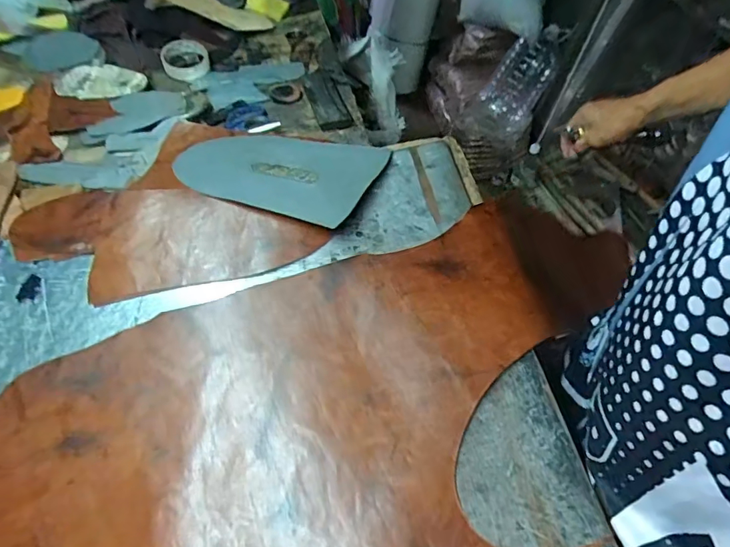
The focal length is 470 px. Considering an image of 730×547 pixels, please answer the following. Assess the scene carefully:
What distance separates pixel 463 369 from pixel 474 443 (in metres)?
0.070

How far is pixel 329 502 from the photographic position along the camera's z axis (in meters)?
0.408

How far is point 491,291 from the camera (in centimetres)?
51.0

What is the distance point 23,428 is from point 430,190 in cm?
51.1

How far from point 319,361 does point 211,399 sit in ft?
0.369

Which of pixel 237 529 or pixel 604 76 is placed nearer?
pixel 237 529

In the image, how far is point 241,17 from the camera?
3.171 ft

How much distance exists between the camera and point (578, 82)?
5.598 ft

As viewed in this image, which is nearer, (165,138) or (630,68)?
(165,138)

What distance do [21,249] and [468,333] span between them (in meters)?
0.558

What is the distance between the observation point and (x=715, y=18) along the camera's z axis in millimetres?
1276

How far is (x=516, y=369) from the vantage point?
18.38 inches

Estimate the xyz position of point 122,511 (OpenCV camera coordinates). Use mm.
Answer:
(-210, 206, 409)

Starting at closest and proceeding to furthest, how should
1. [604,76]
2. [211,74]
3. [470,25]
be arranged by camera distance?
[211,74] < [604,76] < [470,25]

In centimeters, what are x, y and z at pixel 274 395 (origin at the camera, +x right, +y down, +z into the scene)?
(-9.0, 12.1, 46.9)

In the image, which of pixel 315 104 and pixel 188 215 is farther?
pixel 315 104

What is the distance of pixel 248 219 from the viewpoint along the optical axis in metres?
0.606

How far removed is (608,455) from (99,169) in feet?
2.462

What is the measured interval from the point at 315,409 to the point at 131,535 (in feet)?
0.601

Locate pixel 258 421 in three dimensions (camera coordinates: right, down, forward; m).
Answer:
(-0.102, 0.142, 0.454)

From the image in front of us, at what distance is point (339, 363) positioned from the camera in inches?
19.08

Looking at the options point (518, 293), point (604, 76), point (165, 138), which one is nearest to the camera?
point (518, 293)

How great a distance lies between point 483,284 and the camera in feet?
1.693
